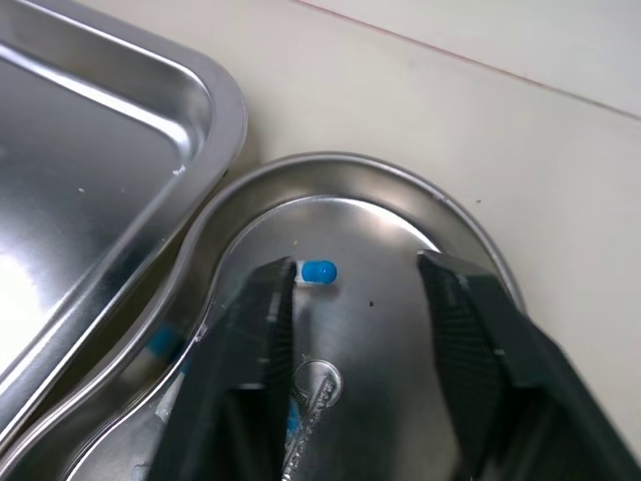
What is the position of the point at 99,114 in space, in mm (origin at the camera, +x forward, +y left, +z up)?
(173, 99, 56)

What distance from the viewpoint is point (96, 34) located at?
0.166m

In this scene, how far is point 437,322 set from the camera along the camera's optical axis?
83 millimetres

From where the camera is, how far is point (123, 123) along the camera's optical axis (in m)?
0.171

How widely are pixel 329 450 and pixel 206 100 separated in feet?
0.429

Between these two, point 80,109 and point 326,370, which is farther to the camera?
point 80,109

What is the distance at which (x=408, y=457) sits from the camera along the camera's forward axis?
111mm

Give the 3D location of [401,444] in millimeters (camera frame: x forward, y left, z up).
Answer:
(112, -23, -59)

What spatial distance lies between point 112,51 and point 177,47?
1.13 inches

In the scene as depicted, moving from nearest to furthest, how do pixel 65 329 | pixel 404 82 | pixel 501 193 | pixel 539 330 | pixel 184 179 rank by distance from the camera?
pixel 539 330 → pixel 65 329 → pixel 184 179 → pixel 501 193 → pixel 404 82

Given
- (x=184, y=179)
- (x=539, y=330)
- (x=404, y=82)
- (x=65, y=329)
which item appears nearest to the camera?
(x=539, y=330)

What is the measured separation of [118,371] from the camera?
10.4cm

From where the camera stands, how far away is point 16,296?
0.432 ft

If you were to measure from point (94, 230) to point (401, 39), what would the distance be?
6.91 inches

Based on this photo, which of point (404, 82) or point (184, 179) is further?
point (404, 82)

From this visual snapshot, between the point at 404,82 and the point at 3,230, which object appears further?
the point at 404,82

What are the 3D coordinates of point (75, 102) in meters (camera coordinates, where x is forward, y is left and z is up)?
(0.177, 0.112, 0.063)

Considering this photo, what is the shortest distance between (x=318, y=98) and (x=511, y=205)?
0.315ft

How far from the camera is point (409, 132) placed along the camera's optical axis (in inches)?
6.78

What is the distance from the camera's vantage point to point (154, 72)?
16.2cm

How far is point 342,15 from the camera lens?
215 mm

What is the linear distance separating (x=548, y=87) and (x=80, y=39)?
0.726 feet

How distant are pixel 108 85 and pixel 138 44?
25mm
